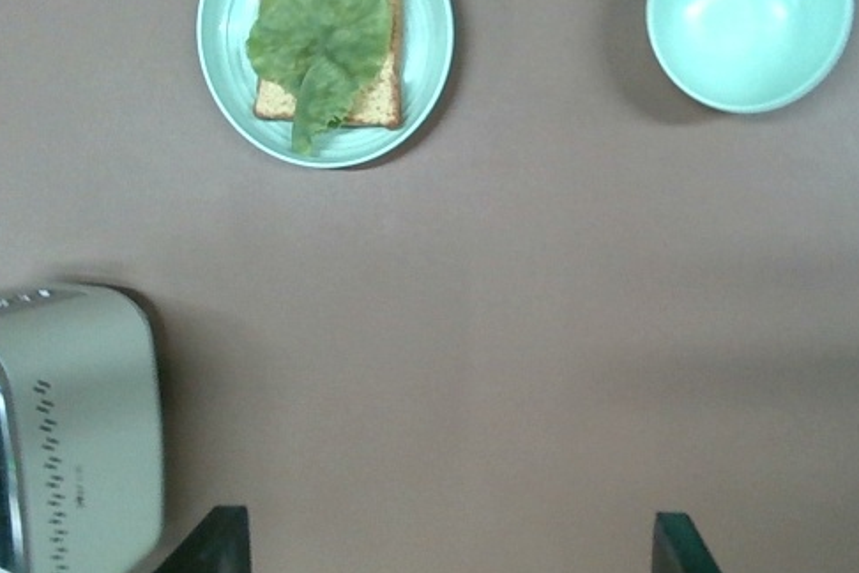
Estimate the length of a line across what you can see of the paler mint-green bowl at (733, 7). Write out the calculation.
Real size ≈ 13.5 cm
Edge pixels: (647, 7), (852, 7)
Size in pixels = 852 - 647 = 205 px
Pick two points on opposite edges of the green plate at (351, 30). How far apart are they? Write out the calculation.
Real size ≈ 19.9 cm
Edge pixels: (198, 30), (453, 30)
Size in pixels = 453 - 198 = 255 px
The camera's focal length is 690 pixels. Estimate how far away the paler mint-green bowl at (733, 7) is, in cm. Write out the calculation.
Distance from the camera = focal length · real size / size in pixels = 690 · 13.5 / 205 = 45.4 cm
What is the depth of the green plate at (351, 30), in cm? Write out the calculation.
Distance from the camera = focal length · real size / size in pixels = 690 · 19.9 / 255 = 53.8 cm
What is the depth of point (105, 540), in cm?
51.7
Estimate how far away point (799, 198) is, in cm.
52.8
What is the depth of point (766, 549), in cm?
57.2
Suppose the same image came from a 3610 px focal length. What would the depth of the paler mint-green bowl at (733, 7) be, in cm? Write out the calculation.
Distance from the camera = focal length · real size / size in pixels = 3610 · 13.5 / 205 = 237.7 cm
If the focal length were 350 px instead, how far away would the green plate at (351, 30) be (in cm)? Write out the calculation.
Distance from the camera = focal length · real size / size in pixels = 350 · 19.9 / 255 = 27.3 cm
